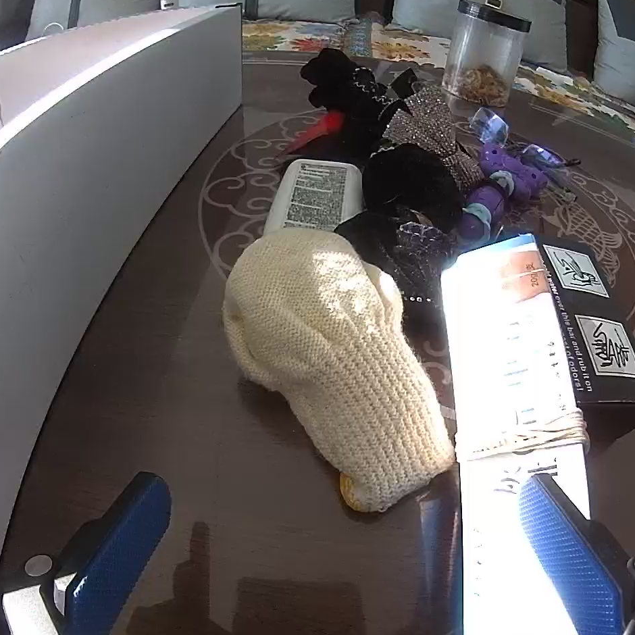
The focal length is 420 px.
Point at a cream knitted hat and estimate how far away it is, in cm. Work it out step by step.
Position in the image: (310, 317)
Edges: (262, 237), (419, 486)
Size in the image = √((419 − 262)² + (486 − 237)²) = 294 px
True size ≈ 9.8 cm
Depth = focal length × true size / size in the image = 420 × 9.8 / 294 = 14.0 cm
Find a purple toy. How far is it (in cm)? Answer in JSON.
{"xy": [527, 180], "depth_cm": 25.5}
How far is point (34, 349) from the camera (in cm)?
13.1
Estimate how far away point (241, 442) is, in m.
0.149
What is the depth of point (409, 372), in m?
0.135
